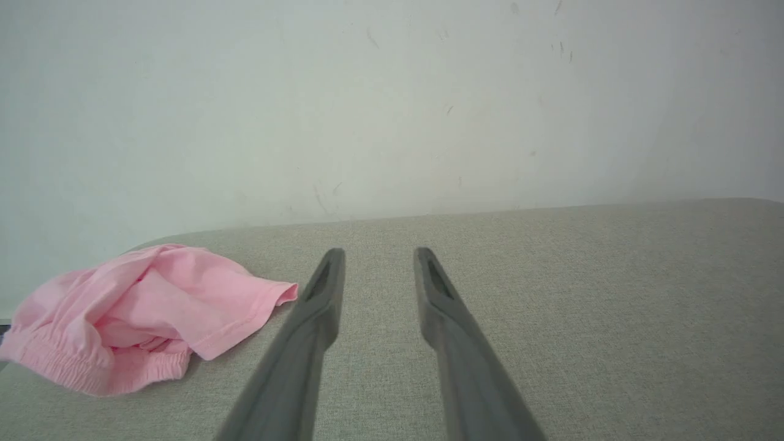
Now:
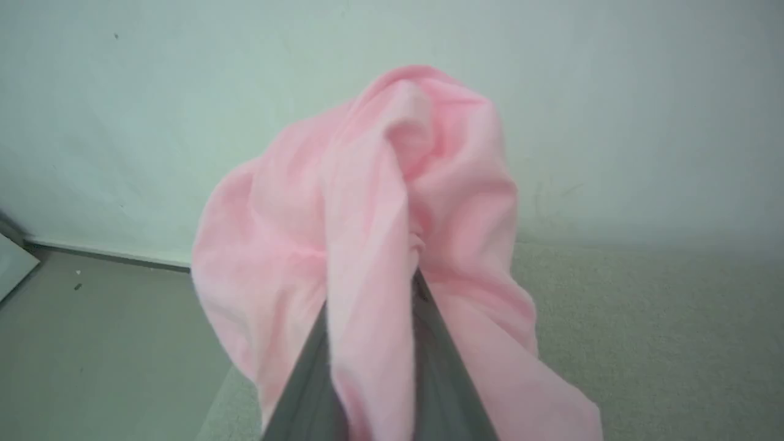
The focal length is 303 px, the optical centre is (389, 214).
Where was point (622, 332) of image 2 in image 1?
[324, 244]
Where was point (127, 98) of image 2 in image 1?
out of view
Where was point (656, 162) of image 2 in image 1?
[368, 157]
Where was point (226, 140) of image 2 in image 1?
[57, 194]
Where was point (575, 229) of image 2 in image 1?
[351, 219]
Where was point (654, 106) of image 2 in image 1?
[345, 121]
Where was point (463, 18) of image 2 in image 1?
[215, 81]
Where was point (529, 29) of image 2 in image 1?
[255, 84]
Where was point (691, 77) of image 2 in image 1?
[354, 101]
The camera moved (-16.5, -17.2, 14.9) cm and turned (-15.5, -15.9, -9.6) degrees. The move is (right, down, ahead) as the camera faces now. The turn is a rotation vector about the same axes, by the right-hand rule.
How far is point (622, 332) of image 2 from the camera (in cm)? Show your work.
Same point in image 1: (324, 244)
Lens distortion: small
Without the rotation = (324, 244) rotated by (15.5, 15.9, 9.6) degrees = (412, 157)
Shift in x = 412 − 622 = -210 px
Pixels from centre = 412 − 389 = 23 px
Depth = (focal length × move right − pixels from centre × move ahead) ÷ shift = (303 × (-16.5) − 23 × 14.9) ÷ (-210) = (-4999.5 − 342.7) ÷ (-210) = -5342.2 ÷ (-210) = 25.4 cm
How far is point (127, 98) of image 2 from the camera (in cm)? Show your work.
Same point in image 1: out of view, so can't triangulate
Depth ≈ 50.1 cm
